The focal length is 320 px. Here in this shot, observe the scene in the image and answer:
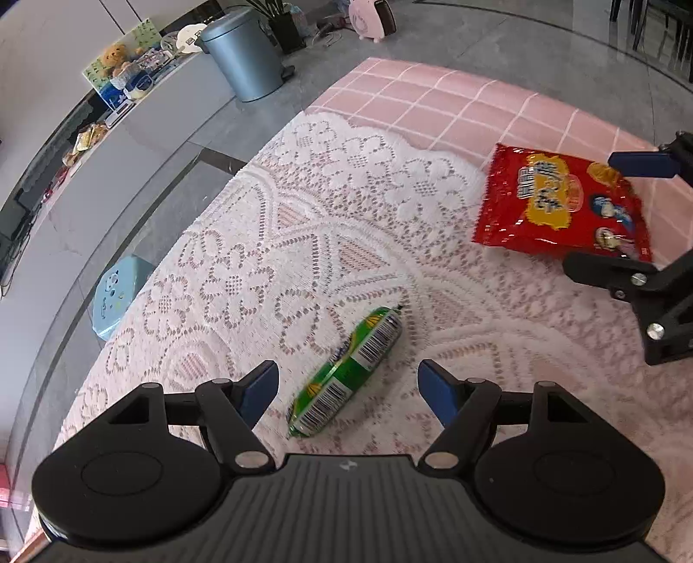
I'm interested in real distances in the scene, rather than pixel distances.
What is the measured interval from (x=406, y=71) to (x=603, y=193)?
0.837 feet

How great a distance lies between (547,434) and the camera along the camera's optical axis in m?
0.06

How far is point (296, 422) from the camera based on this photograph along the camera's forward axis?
0.513 feet

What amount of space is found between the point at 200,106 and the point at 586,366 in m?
1.53

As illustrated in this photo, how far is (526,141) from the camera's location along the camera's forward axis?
0.707 ft

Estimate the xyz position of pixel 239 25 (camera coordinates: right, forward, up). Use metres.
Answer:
(-0.405, 0.865, 0.999)

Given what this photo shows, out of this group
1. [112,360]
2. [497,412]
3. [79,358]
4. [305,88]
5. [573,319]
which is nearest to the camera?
[497,412]

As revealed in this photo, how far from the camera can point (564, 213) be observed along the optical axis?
0.16 meters

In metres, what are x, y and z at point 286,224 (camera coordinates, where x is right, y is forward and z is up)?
(-0.046, 0.243, 0.050)

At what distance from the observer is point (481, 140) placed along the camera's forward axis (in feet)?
0.75

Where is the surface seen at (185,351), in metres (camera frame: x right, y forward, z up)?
(-0.123, 0.221, -0.047)

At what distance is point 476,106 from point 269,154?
8.00 inches

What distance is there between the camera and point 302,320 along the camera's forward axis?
0.20 metres

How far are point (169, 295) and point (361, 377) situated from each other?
0.19m

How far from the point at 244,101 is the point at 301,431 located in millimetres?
1440

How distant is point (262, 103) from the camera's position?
3.737 feet

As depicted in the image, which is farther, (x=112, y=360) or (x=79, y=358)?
(x=79, y=358)

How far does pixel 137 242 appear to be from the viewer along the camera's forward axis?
1.00 m

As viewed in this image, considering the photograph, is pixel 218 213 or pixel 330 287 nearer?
pixel 330 287

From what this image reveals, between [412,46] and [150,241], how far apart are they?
50.75 inches

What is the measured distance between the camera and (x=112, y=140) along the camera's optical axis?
3.047ft

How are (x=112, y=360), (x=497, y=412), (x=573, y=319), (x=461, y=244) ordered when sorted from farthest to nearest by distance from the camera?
(x=112, y=360) > (x=461, y=244) > (x=573, y=319) > (x=497, y=412)

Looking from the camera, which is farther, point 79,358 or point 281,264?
point 79,358
